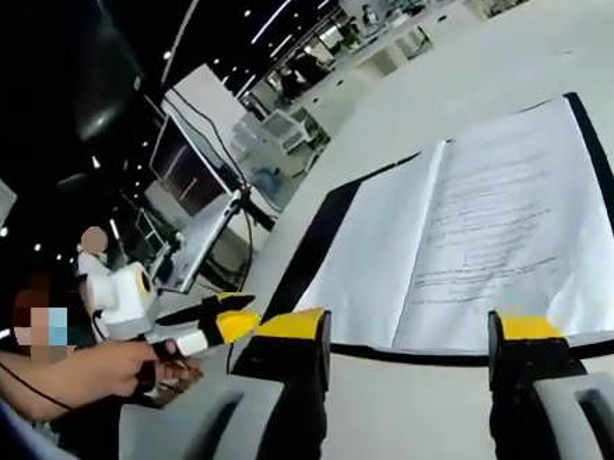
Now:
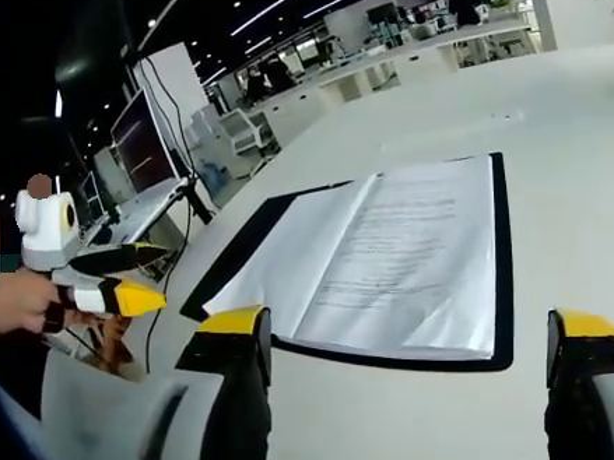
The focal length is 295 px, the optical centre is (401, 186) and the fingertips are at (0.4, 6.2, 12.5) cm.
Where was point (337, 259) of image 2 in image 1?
[426, 246]
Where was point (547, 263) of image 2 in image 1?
out of view
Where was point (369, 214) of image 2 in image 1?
[450, 187]
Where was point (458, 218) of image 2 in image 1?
[554, 174]
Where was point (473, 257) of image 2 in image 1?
[586, 218]
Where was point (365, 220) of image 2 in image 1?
[447, 194]
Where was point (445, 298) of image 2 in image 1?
[568, 272]
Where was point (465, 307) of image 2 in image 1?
[592, 279]
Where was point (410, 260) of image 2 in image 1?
[513, 233]
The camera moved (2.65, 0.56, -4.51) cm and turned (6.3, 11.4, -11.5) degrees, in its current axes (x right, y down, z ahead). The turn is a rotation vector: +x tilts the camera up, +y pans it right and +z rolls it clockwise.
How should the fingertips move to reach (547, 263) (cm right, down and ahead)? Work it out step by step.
In image 1: out of view, so can't triangulate
Depth by eye ≈ 23.7 cm
Right of the camera ≈ 13.1 cm
Down from the camera ≈ 6.9 cm
From the fingertips = (right, down, depth) - fingertips = (13.1, 6.9, 23.7) - (0.4, 6.2, 12.5) = (12.7, 0.7, 11.2) cm
Between the fingers? no
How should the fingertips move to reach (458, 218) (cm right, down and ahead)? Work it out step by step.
In image 1: (554, 174)
Lens distortion: too large to triangulate
Depth by eye ≈ 32.2 cm
Right of the camera = (x - centre x) * depth / focal length = (458 - 401) * 32.2 / 295 = 6.2 cm
Down from the camera = (y - centre y) * depth / focal length = (218 - 186) * 32.2 / 295 = 3.5 cm
From the fingertips = (right, down, depth) - fingertips = (6.2, 3.5, 32.2) - (0.4, 6.2, 12.5) = (5.8, -2.7, 19.7) cm
Between the fingers? no
